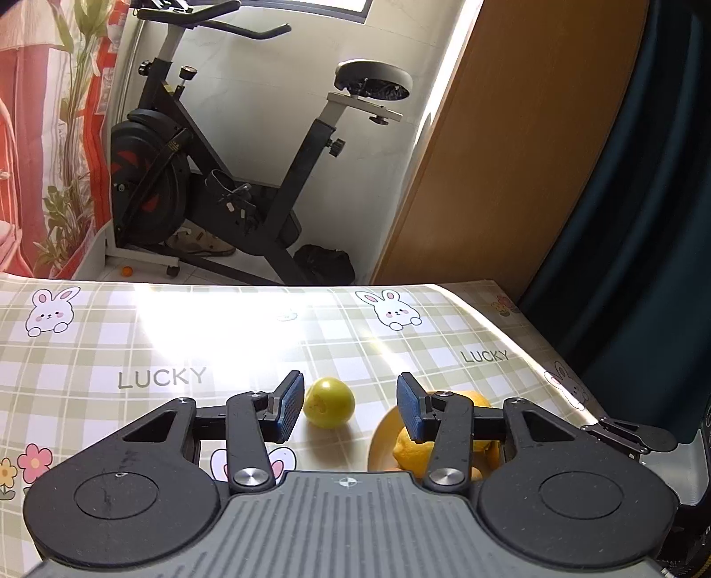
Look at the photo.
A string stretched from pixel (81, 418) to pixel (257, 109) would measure 1.149 metres.
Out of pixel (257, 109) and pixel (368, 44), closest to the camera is pixel (368, 44).
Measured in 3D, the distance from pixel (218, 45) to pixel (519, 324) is 1.274 metres.
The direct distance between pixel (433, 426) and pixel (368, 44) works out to 1.159 metres.
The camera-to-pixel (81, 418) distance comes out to 0.207 metres.
